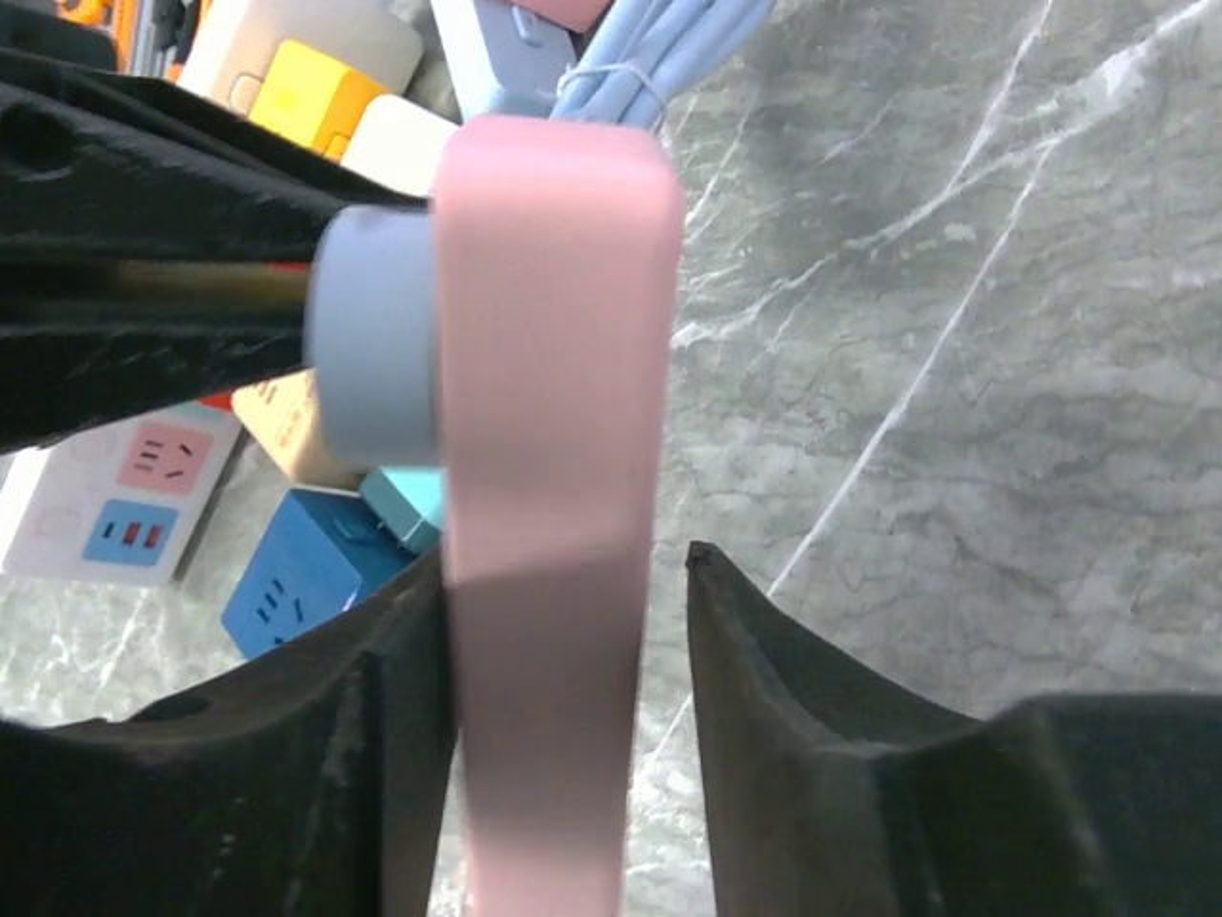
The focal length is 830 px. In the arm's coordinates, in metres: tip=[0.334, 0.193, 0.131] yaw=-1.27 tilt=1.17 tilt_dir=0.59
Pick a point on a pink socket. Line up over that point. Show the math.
Pink socket: pixel (558, 201)
Spot straight below the gripper: (818, 588)
Error right in the picture ≈ 0.039 m (measured in the arm's xy plane; from this camera angle, the point appears left of the landing spot)
Error up in the picture ≈ 0.032 m
Picture right, in the arm's axes = (cos(yaw), sin(yaw)) = (cos(-1.27), sin(-1.27)) = (0.296, -0.955)
Picture up, in the arm's axes = (-sin(yaw), cos(yaw)) = (0.955, 0.296)
Move = error right × picture right + error up × picture up = 0.039 × (0.296, -0.955) + 0.032 × (0.955, 0.296) = (0.042, -0.028) m
New position = tip + move = (0.334, 0.193) + (0.042, -0.028) = (0.376, 0.165) m
Length of the move = √(0.042² + (-0.028)²) = 0.050 m
Lined up before the move (within 0.02 m)? 0.050 ≥ 0.02, so no
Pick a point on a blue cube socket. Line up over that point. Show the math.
Blue cube socket: pixel (329, 558)
Spot straight below the gripper: (818, 588)
Error right in the picture ≈ -0.147 m
Error up in the picture ≈ 0.011 m
Picture right, in the arm's axes = (cos(yaw), sin(yaw)) = (cos(-1.27), sin(-1.27)) = (0.296, -0.955)
Picture up, in the arm's axes = (-sin(yaw), cos(yaw)) = (0.955, 0.296)
Move = error right × picture right + error up × picture up = -0.147 × (0.296, -0.955) + 0.011 × (0.955, 0.296) = (-0.033, 0.144) m
New position = tip + move = (0.334, 0.193) + (-0.033, 0.144) = (0.301, 0.337) m
Length of the move = √((-0.033)² + 0.144²) = 0.148 m
Lined up before the move (within 0.02 m)? 0.148 ≥ 0.02, so no
